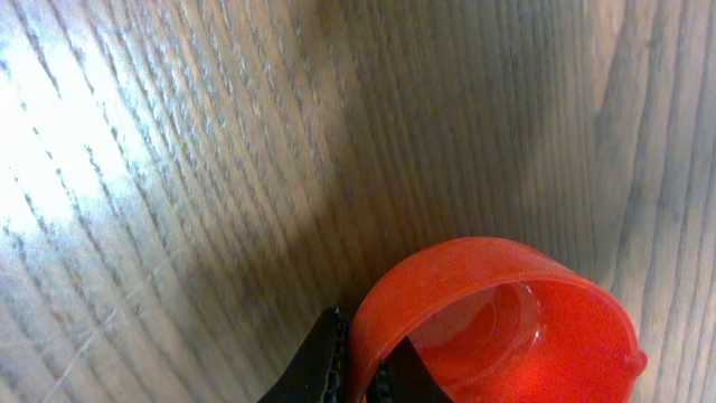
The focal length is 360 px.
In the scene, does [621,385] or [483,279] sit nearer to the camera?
[483,279]

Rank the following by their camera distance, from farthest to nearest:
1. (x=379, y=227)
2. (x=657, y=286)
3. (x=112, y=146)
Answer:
(x=657, y=286), (x=379, y=227), (x=112, y=146)

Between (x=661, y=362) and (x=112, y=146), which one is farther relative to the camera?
(x=661, y=362)

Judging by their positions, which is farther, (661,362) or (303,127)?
(661,362)

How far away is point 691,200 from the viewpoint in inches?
5.27

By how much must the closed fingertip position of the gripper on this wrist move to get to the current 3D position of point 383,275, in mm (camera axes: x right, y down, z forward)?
(7, -13, 4)

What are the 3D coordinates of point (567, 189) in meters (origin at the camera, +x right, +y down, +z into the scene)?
(0.064, -0.004, 0.112)

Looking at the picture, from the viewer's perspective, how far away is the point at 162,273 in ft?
0.265

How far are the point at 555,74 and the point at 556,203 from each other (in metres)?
0.039

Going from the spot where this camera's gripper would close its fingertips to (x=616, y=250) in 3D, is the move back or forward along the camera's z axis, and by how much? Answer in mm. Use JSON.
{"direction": "forward", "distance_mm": 33}

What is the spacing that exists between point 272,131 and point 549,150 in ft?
0.260

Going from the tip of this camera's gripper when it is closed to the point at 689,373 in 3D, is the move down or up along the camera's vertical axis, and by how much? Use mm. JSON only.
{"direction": "down", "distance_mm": 47}

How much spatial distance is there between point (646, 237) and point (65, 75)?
175mm

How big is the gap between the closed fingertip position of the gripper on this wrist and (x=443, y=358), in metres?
0.033

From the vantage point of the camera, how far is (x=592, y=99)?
0.106 m

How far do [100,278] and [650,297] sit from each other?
0.184 meters

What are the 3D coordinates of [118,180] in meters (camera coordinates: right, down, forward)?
(-0.049, -0.004, 0.073)

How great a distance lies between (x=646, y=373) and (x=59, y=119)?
0.221 meters

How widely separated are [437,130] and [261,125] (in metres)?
0.044

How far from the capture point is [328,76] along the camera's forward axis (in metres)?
0.081

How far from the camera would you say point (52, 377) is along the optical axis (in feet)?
0.261

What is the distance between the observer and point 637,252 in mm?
132

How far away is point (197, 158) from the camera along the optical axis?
77mm

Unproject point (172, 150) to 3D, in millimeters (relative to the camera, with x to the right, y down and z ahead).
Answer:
(-39, -11, 75)

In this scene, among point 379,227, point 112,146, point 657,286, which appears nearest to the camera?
point 112,146

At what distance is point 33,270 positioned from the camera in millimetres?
73

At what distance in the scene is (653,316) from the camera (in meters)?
0.147
